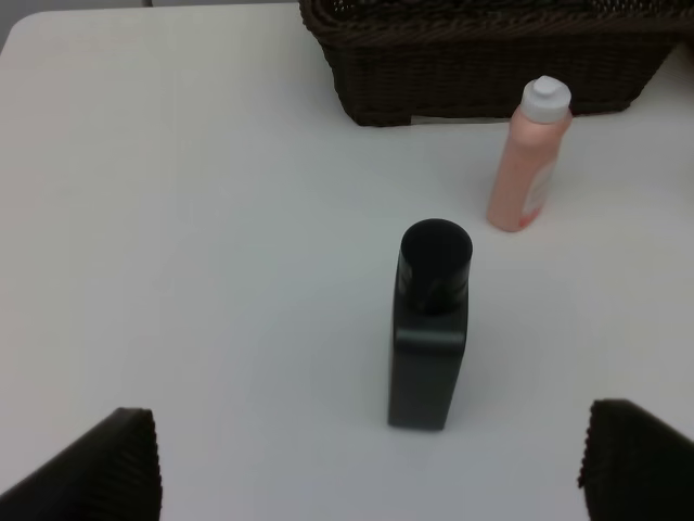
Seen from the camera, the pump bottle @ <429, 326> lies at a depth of 29 centimetres.
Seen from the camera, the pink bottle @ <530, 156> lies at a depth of 40 centimetres.
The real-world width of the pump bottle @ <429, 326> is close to 3 centimetres.
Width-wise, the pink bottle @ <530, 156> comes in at 3 centimetres.
